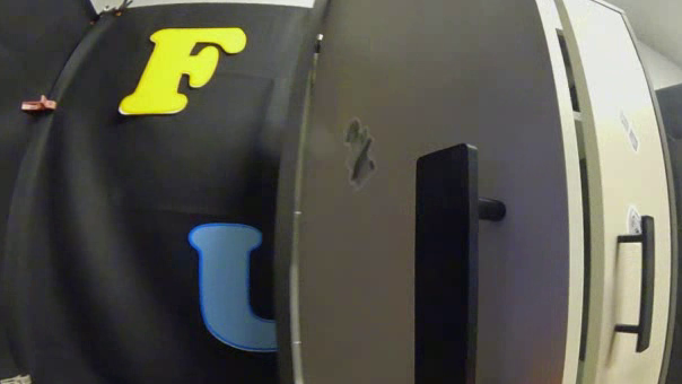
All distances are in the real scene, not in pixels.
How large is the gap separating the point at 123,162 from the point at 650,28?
2.817 meters

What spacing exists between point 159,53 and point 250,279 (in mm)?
710

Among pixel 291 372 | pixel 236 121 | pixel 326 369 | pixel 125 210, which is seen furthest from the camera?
pixel 236 121

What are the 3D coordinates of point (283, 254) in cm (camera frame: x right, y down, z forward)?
(-5.7, 6.7, 34.5)

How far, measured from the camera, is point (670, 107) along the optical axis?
91.3cm

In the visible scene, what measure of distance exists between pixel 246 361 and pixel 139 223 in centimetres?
43.3

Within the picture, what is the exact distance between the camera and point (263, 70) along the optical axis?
88.6 centimetres

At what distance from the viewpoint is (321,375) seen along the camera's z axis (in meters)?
0.282

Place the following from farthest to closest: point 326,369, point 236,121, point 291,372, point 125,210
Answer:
1. point 236,121
2. point 125,210
3. point 291,372
4. point 326,369

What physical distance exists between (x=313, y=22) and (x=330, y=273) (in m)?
0.344

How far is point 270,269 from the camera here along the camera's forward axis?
0.790 metres

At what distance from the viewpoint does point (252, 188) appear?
2.688 ft

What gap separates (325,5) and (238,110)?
47.8cm

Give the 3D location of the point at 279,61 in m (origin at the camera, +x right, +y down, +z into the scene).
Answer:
(-0.177, -0.394, 0.904)

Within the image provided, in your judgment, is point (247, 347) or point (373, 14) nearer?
point (373, 14)

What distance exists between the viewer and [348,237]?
0.270 m

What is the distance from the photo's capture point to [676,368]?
694mm

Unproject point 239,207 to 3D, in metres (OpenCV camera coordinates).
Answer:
(-0.232, 0.033, 0.804)

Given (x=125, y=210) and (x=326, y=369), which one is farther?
(x=125, y=210)

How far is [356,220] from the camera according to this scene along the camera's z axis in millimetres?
264

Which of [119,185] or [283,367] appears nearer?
[283,367]

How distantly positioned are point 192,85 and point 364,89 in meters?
0.705

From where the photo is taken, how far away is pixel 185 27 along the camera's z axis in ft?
2.812
